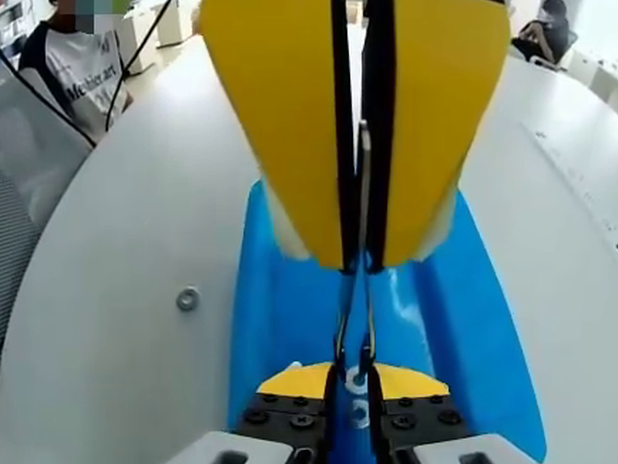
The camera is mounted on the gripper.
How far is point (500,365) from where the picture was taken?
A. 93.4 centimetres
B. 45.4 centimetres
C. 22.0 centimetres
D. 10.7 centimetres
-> D
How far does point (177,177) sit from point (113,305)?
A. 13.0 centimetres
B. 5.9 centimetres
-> A
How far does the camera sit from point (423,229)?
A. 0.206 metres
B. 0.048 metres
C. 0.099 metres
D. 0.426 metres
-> B
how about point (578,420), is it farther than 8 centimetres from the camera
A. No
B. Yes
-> B
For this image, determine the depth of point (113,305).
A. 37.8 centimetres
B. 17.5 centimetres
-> B
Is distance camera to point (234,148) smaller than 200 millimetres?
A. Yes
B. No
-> B
